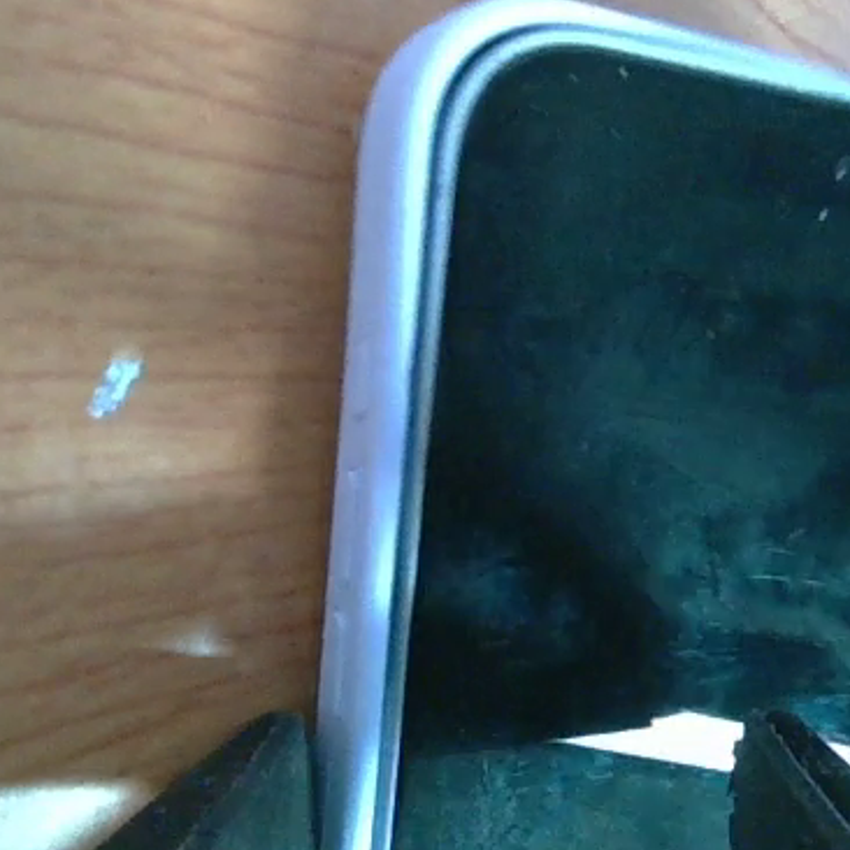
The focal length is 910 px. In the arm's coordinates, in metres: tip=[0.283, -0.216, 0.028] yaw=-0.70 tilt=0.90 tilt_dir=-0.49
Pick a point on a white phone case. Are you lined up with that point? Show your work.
White phone case: at (372, 458)
Spot straight below the gripper: (474, 744)
Offset right in the image ~ -0.008 m
Offset up in the image ~ 0.034 m
Image right, in the arm's axes = (cos(yaw), sin(yaw)) = (cos(-0.70), sin(-0.70)) = (0.765, -0.644)
Image up, in the arm's axes = (-sin(yaw), cos(yaw)) = (0.644, 0.765)
Move = offset right * image right + offset up * image up = -0.008 * (0.765, -0.644) + 0.034 * (0.644, 0.765) = (0.016, 0.031) m
New position = tip + move = (0.283, -0.216) + (0.016, 0.031) = (0.299, -0.185) m
Distance to move = sqrt(0.016**2 + 0.031**2) = 0.035 m
Lined up (within 0.02 m)? 0.035 >= 0.02, so no
